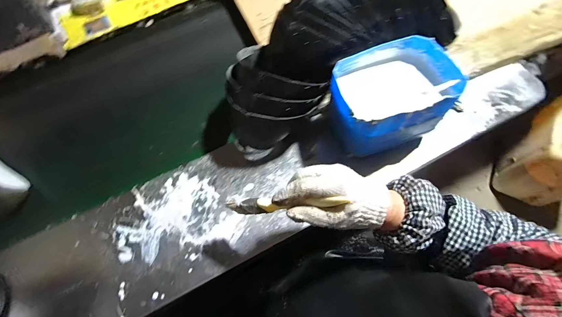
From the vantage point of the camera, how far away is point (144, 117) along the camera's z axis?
0.63m

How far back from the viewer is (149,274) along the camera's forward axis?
421mm

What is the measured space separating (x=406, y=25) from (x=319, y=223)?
406 mm

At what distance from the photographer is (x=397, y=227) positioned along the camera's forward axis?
313 millimetres

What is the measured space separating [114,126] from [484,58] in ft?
2.73

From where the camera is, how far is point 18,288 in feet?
1.44

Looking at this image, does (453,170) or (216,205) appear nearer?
(216,205)

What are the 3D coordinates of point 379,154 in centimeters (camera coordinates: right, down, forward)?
(18.8, -0.7, 49.7)

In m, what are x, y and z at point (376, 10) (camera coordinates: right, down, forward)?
(0.165, -0.257, 0.452)

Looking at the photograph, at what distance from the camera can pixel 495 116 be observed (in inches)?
20.81

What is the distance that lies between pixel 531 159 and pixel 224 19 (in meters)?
1.23

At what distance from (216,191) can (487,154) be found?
1709mm

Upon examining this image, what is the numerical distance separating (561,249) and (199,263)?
17.42 inches

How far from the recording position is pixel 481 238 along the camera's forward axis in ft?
0.98

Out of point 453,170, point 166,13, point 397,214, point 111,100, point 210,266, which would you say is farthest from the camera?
point 453,170

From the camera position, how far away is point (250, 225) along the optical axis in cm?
44.8

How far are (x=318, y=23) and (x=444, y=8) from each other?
0.796ft

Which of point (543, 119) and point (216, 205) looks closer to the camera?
point (216, 205)

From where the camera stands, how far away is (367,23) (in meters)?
0.46

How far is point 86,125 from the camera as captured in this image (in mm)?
567

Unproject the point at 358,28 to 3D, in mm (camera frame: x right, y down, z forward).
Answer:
(135, -228, 456)

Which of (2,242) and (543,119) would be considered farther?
(543,119)

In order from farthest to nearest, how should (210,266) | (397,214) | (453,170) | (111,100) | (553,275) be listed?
(453,170), (111,100), (210,266), (397,214), (553,275)
